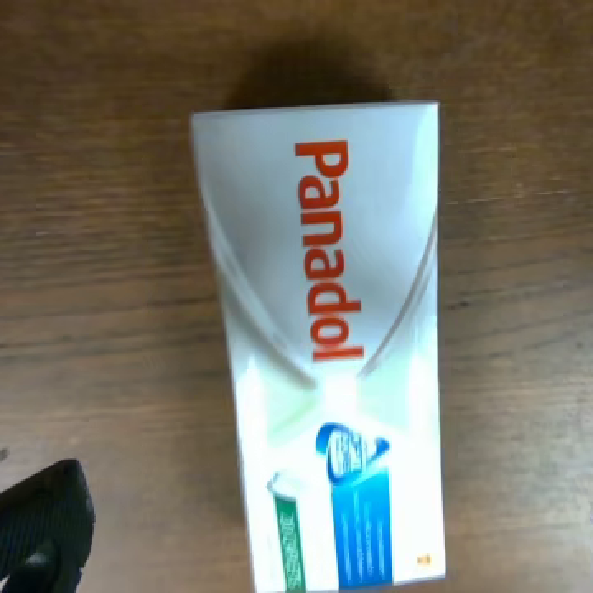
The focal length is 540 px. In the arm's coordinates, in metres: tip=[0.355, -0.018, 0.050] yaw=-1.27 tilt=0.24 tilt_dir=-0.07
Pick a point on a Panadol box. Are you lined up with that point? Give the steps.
Panadol box: pixel (326, 330)
Where the gripper would land: (338, 413)
Error right in the image: about -0.002 m
Error up in the image: about 0.021 m
Image right, in the arm's axes = (cos(yaw), sin(yaw)) = (cos(-1.27), sin(-1.27)) = (0.296, -0.955)
Image up, in the arm's axes = (-sin(yaw), cos(yaw)) = (0.955, 0.296)
Move = error right * image right + error up * image up = -0.002 * (0.296, -0.955) + 0.021 * (0.955, 0.296) = (0.019, 0.008) m
Goal = tip + move = (0.355, -0.018) + (0.019, 0.008) = (0.374, -0.010) m
Length of the move = sqrt(0.019^2 + 0.008^2) = 0.021 m
Lined up (within 0.02 m)? 0.021 >= 0.02, so no
